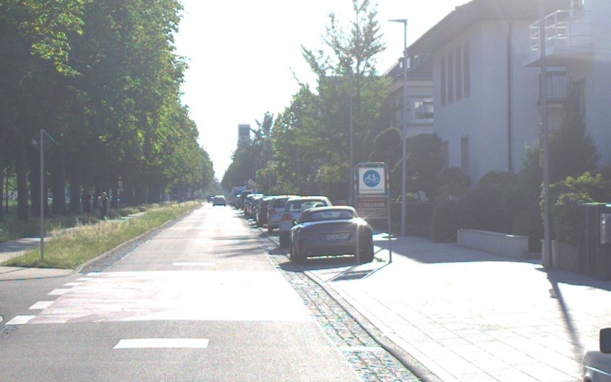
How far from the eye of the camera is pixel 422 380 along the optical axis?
617 inches

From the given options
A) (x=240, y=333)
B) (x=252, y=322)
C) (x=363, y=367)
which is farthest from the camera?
(x=252, y=322)

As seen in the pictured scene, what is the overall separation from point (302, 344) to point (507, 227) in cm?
2370

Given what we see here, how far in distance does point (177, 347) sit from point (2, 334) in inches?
124

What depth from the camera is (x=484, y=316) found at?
2194 cm

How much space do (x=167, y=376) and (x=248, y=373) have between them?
75cm

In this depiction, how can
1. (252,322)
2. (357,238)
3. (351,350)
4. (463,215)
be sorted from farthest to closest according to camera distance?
(463,215), (357,238), (252,322), (351,350)

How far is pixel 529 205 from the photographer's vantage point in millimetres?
45256

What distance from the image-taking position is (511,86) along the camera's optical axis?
2510 inches

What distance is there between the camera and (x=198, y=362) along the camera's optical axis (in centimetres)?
1681

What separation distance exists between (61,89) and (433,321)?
46.7 metres

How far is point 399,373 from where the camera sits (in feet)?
53.7

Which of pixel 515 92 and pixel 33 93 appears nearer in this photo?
pixel 515 92

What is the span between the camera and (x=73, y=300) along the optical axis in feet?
86.1

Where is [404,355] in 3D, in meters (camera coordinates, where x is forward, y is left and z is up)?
(17.92, -0.98, -1.63)

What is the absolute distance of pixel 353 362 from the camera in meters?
17.1

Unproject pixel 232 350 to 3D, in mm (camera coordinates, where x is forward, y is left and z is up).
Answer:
(18135, 734, -1597)

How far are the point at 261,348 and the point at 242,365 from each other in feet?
6.50

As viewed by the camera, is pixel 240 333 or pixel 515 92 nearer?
pixel 240 333

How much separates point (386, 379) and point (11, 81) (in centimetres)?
5181

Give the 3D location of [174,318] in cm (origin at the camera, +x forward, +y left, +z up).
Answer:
(2248, 164, -158)

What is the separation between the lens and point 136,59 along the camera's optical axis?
68829 mm

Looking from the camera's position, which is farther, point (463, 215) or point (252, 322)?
point (463, 215)
